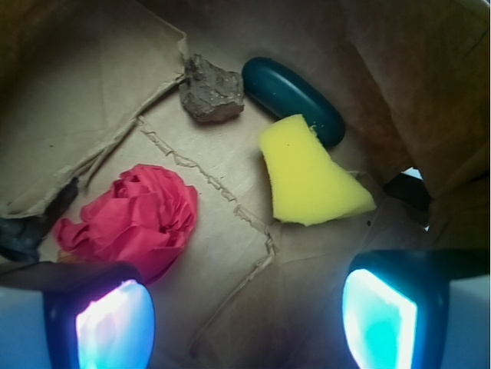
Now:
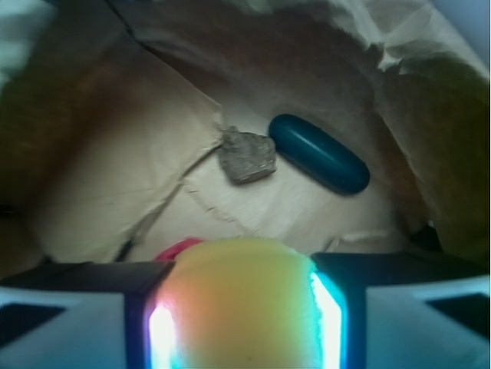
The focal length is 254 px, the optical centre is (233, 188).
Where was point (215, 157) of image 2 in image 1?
[177, 96]
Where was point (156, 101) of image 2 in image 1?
[113, 35]
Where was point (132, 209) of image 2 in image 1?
[77, 151]
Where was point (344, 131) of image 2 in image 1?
[315, 72]
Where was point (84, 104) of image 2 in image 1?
[32, 38]
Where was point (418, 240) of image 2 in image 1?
[392, 191]
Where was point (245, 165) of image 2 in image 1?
[209, 95]
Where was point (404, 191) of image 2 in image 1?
[377, 138]
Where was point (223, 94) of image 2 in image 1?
[188, 31]
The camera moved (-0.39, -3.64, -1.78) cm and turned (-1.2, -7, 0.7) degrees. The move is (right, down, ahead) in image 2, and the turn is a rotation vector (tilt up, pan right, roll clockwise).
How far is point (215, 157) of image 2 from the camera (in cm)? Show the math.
Same point in image 1: (177, 96)
Lens distortion: small
With the camera's turn undone = (177, 96) rotated by (1.2, 7, -0.7) degrees = (207, 92)
Disparity in y = 92 - 157 = -65 px
Pixels from centre = 92 - 188 = -96 px
Depth = (focal length * move down - pixels from centre * move ahead) / disparity = (254 * (-3.64) - (-96) * (-1.78)) / (-65) = (-924.56 - 170.88) / (-65) = -1095.44 / (-65) = 16.9 cm
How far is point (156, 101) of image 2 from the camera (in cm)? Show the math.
Same point in image 1: (113, 35)
Lens distortion: too large to triangulate
Depth by eye ~ 17.1 cm
